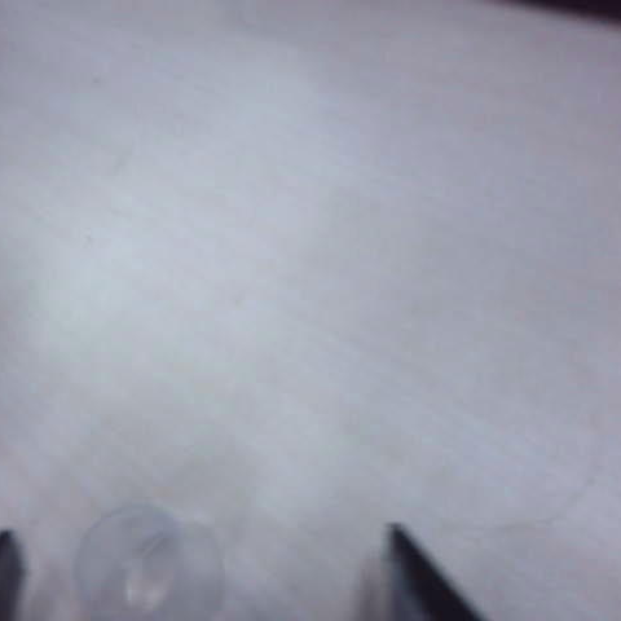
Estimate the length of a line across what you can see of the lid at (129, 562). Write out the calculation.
Physical span ≈ 3.2 cm
Endpoints: (75, 562), (221, 562)
Apparent span = 221 − 75 = 146 px
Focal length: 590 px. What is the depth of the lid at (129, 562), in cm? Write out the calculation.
Depth = focal length × physical span / apparent span = 590 × 3.2 / 146 = 12.9 cm
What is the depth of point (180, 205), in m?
0.173
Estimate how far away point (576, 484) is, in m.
0.117
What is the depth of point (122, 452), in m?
0.138
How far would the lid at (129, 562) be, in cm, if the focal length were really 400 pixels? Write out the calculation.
Depth = focal length × physical span / apparent span = 400 × 3.2 / 146 = 8.8 cm
